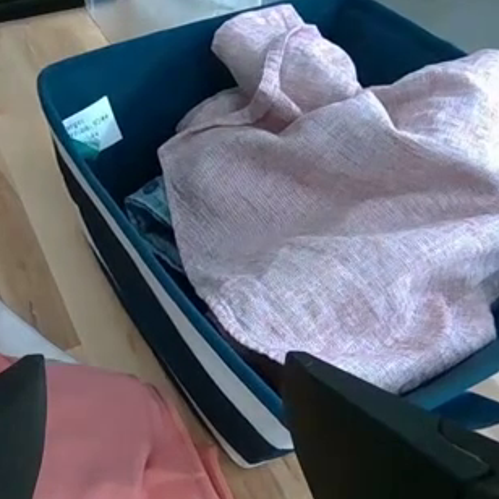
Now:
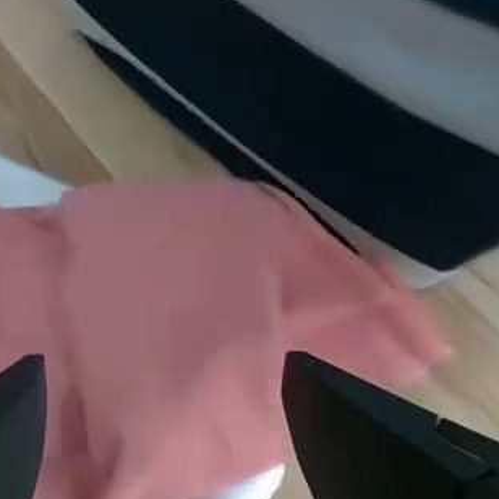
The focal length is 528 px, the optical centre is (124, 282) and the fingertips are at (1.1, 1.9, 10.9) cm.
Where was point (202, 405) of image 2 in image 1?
out of view
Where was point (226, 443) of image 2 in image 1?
out of view
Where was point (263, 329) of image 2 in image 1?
[130, 477]
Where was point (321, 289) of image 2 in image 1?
[170, 460]
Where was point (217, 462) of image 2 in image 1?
out of view
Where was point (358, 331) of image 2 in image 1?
[183, 490]
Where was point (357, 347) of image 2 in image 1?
out of view
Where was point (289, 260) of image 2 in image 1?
[157, 439]
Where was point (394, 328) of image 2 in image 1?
[203, 493]
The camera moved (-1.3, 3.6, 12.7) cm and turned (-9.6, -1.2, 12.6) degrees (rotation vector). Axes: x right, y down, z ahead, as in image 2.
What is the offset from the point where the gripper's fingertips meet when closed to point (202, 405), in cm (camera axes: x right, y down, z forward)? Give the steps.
Match in image 1: out of view, so can't triangulate
Estimated depth ≈ 13.7 cm
Right of the camera = (x − centre x) × depth / focal length = (202 − 124) × 13.7 / 528 = 2.0 cm
Down from the camera = (y − centre y) × depth / focal length = (405 − 282) × 13.7 / 528 = 3.2 cm
Offset = (right, down, depth) − fingertips = (2.0, 3.2, 13.7) − (1.1, 1.9, 10.9) = (0.9, 1.3, 2.8) cm
Between the fingers? no
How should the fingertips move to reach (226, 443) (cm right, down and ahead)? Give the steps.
Match in image 1: out of view, so can't triangulate
Estimated depth ≈ 13.7 cm
Right of the camera = (x − centre x) × depth / focal length = (226 − 124) × 13.7 / 528 = 2.6 cm
Down from the camera = (y − centre y) × depth / focal length = (443 − 282) × 13.7 / 528 = 4.2 cm
Offset = (right, down, depth) − fingertips = (2.6, 4.2, 13.7) − (1.1, 1.9, 10.9) = (1.5, 2.3, 2.8) cm
Between the fingers? no
